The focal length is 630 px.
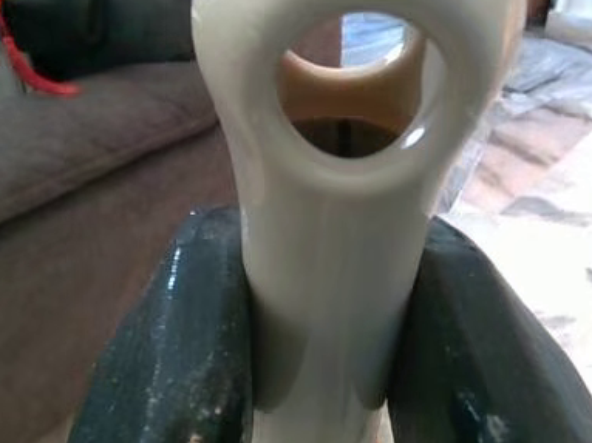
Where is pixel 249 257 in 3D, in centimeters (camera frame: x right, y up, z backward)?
(-0.5, -0.4, -7.2)

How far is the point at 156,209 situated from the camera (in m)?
0.833

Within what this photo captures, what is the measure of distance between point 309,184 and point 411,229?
1.3 centimetres

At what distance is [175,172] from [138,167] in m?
0.057

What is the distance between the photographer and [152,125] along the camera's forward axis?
0.783 m

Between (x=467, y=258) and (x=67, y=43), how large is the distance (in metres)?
0.815

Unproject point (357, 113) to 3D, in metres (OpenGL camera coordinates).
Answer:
(0.007, 0.012, -0.072)

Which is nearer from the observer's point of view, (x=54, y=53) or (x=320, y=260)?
(x=320, y=260)

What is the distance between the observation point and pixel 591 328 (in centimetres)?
118.2

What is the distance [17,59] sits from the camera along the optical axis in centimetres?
72.1

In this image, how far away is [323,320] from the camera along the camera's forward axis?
0.072 m

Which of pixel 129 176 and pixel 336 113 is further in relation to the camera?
pixel 129 176

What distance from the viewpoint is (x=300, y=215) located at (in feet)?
0.208

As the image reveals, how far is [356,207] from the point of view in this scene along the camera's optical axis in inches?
2.44

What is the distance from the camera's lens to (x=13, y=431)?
819 mm

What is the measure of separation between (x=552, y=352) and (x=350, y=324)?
2.3 cm

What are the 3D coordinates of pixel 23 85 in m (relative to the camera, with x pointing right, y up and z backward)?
(-0.346, 0.173, -0.778)

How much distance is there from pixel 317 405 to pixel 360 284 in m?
0.024

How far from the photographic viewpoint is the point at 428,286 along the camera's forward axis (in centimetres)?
8.0
